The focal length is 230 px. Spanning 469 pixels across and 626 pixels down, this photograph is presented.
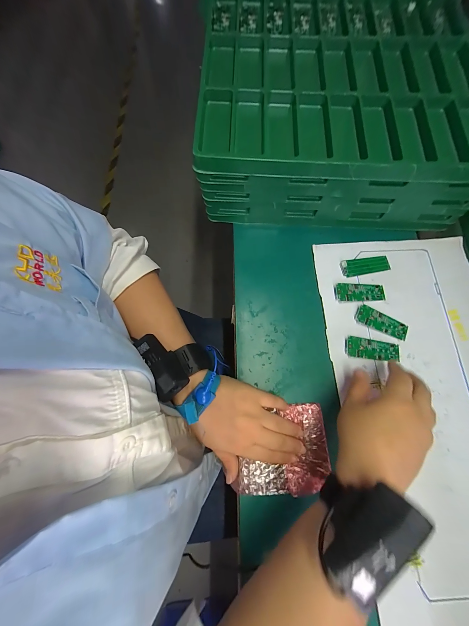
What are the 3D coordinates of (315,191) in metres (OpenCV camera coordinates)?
(0.111, -0.166, 0.310)

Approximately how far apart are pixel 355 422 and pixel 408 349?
0.16 m

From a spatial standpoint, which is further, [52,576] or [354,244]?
[354,244]

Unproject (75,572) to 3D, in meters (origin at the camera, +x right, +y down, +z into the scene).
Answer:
(-0.078, 0.128, 0.112)

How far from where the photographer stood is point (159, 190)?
165.9 cm

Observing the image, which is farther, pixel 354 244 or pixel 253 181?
pixel 354 244

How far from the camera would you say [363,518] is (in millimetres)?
159

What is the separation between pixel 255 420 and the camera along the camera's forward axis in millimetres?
254

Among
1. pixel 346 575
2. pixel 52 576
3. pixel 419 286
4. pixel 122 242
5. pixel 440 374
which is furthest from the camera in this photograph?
pixel 419 286

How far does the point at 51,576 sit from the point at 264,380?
0.791ft

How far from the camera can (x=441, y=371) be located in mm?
310

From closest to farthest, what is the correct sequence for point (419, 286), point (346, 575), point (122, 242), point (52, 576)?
point (52, 576), point (346, 575), point (122, 242), point (419, 286)

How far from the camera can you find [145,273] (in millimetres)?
288

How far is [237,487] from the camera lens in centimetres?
27.6

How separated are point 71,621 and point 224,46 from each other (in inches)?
22.98

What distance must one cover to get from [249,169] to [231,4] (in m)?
0.33

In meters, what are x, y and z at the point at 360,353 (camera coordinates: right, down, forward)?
(0.173, 0.055, 0.311)

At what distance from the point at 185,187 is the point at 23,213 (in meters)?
1.67

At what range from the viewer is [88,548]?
11.8cm

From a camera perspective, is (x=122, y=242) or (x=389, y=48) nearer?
(x=122, y=242)

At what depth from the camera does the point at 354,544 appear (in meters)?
0.15

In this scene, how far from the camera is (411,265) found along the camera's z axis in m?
0.35

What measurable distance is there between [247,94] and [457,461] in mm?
539
